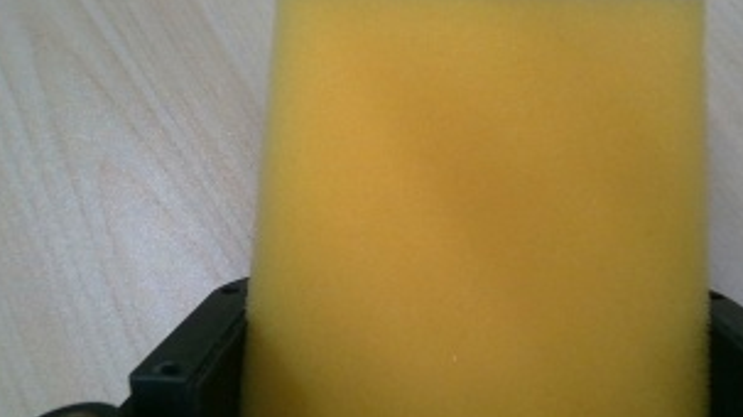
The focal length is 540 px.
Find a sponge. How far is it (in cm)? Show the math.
Location: (479, 219)
Endpoints: (253, 272), (704, 272)
Span in the image = 704 - 253 = 451 px
True span ~ 6.6 cm
Depth = focal length * true span / span in the image = 540 * 6.6 / 451 = 7.9 cm
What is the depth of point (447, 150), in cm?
7.7
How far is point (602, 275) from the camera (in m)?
0.076
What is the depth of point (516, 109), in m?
0.077
